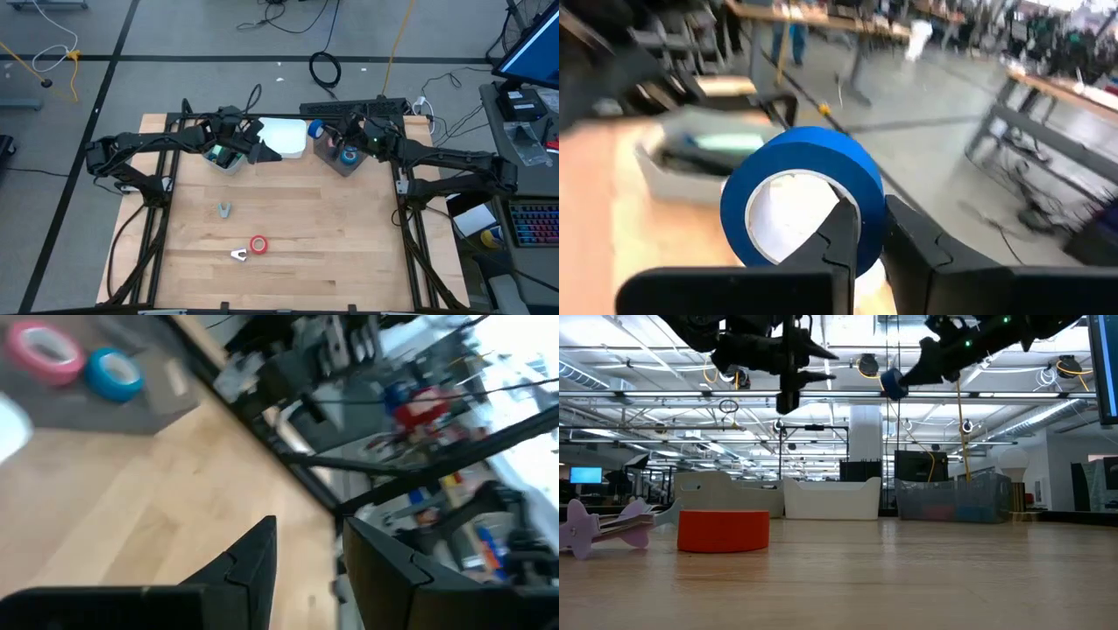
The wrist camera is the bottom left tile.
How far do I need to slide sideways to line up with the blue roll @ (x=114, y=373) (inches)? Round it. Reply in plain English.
Measured left/right from the fingertips, the blue roll @ (x=114, y=373) sits 9 in to the left.

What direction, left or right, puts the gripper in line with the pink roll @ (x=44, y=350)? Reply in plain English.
The pink roll @ (x=44, y=350) is positioned to the gripper's left.

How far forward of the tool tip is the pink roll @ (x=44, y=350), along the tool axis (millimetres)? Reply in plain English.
Measured along the approach axis, the fingertips are short of the pink roll @ (x=44, y=350) by 227 mm.

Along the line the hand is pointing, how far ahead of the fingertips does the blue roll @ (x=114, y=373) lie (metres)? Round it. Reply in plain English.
The forward offset of the blue roll @ (x=114, y=373) from the gripper's fingertips along the approach axis is 0.28 m.

